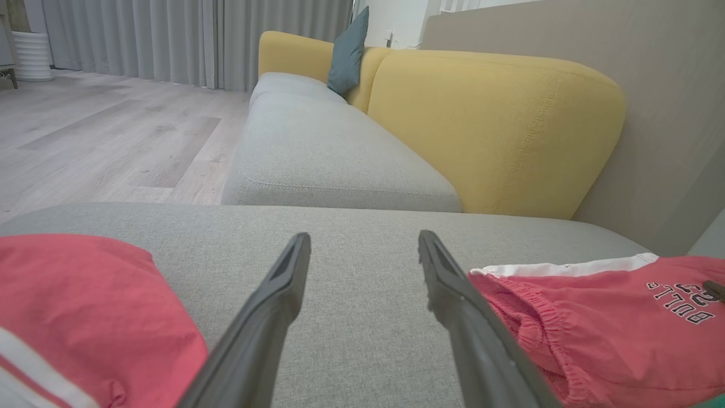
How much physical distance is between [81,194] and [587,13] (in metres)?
1.720

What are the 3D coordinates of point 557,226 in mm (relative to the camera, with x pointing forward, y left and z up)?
(541, -385, -21)

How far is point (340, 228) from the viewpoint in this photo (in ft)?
1.208

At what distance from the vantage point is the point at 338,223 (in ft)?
1.260

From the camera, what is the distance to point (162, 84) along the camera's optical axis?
2788 millimetres

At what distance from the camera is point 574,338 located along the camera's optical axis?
0.203 m

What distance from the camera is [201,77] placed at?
2.986m

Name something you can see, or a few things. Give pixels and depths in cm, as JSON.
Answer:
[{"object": "mustard-yellow upholstered backrest", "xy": [493, 124], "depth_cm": 67.1}, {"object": "teal throw pillow", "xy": [347, 54], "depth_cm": 167.6}]

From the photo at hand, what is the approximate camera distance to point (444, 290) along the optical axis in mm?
77

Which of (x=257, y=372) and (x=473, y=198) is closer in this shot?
(x=257, y=372)

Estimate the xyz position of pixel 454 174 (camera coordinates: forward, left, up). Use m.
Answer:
(0.794, -0.263, 0.120)

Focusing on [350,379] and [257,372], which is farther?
[350,379]

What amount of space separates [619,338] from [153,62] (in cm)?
394.0

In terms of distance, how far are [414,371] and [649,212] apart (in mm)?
768

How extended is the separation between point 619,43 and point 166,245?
107.4 cm

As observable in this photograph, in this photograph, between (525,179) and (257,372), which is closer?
(257,372)

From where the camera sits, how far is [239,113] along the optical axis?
228.8 centimetres

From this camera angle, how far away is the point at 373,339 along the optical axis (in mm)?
223
